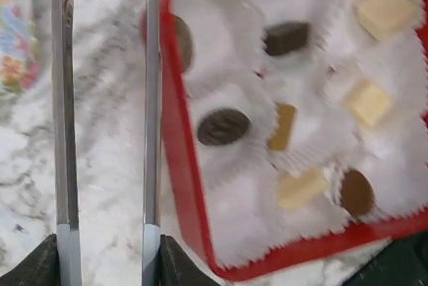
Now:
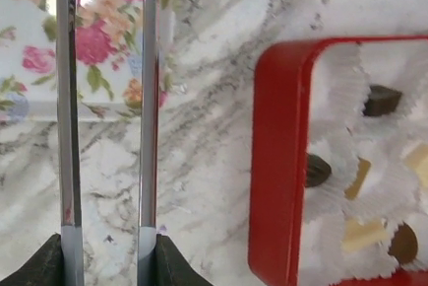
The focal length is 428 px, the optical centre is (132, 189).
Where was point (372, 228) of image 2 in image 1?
[310, 179]
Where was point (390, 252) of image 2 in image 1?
[340, 204]
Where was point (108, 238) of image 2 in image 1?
[17, 227]
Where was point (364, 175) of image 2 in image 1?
[290, 121]
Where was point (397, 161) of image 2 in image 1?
[324, 100]
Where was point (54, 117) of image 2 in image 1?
out of view
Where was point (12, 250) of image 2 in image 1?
out of view
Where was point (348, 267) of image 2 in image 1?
[293, 227]
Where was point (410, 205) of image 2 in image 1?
[353, 148]
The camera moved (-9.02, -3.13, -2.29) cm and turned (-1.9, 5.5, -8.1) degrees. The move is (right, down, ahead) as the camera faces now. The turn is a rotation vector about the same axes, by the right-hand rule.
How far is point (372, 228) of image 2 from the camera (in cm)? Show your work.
In image 1: (310, 179)
Lens distortion: small
Corrected for the turn = (310, 179) rotated by (1.9, -5.5, 8.1) degrees = (264, 187)
Shift in x = 264 - 372 = -108 px
Pixels from centre = 264 - 132 = 132 px
Depth = (focal length * move right - pixels from centre * move ahead) / shift = (428 * (-9.02) - 132 * (-2.29)) / (-108) = (-3860.56 - (-302.28)) / (-108) = -3558.28 / (-108) = 32.9 cm
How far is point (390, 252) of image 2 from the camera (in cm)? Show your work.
In image 1: (340, 204)
Lens distortion: small
Corrected for the turn = (340, 204) rotated by (1.9, -5.5, 8.1) degrees = (288, 215)
Shift in x = 288 - 390 = -102 px
Pixels from centre = 288 - 132 = 156 px
Depth = (focal length * move right - pixels from centre * move ahead) / shift = (428 * (-9.02) - 156 * (-2.29)) / (-102) = (-3860.56 - (-357.24)) / (-102) = -3503.32 / (-102) = 34.3 cm
